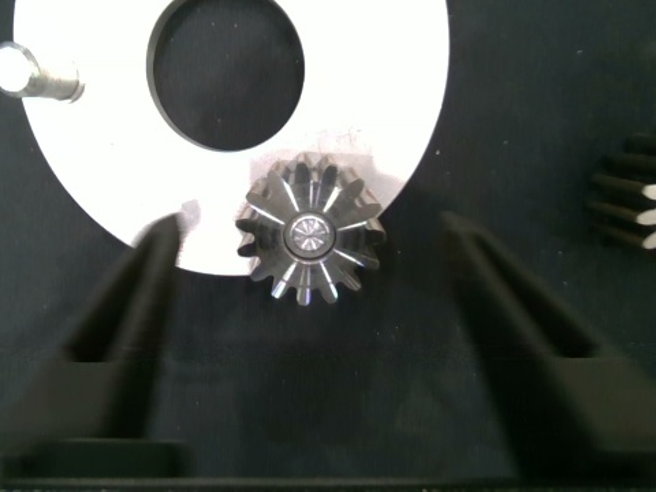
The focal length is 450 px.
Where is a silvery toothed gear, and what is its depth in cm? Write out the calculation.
Location: (310, 226)
Edge pixels: (254, 183), (355, 270)
Apparent span = √((355 − 254)² + (270 − 183)²) = 133 px
True span ≈ 3.7 cm
Depth = focal length × true span / apparent span = 450 × 3.7 / 133 = 12.5 cm
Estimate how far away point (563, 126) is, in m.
0.144
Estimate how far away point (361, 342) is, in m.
0.171
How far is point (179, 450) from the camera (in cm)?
6.6
